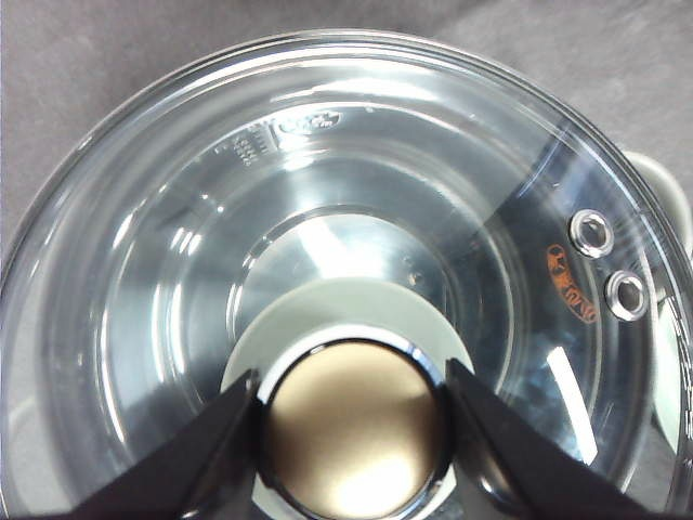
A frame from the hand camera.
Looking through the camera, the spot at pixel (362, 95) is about 19.2 centimetres away.
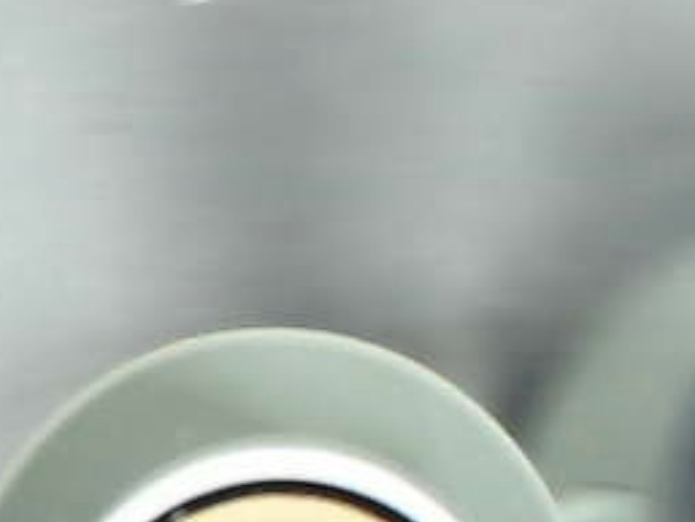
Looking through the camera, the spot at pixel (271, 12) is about 42.6 centimetres away.
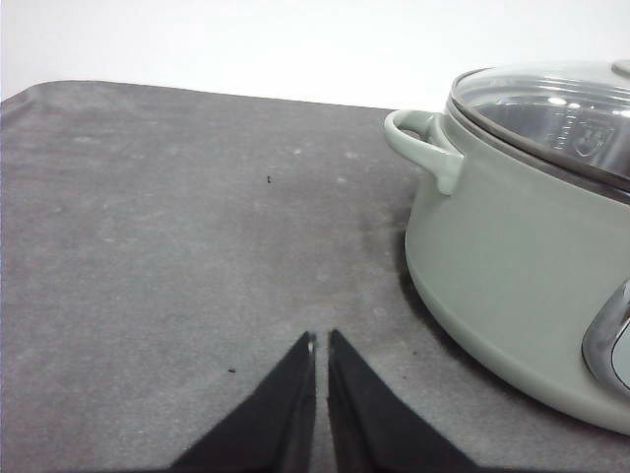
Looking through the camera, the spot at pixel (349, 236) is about 39.3 centimetres away.
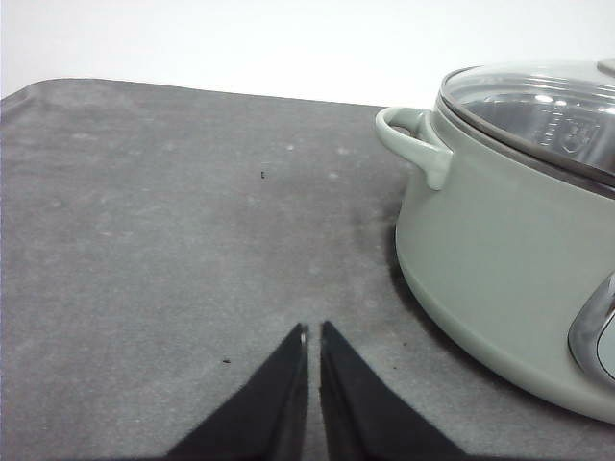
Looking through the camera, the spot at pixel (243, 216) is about 39.5 centimetres away.
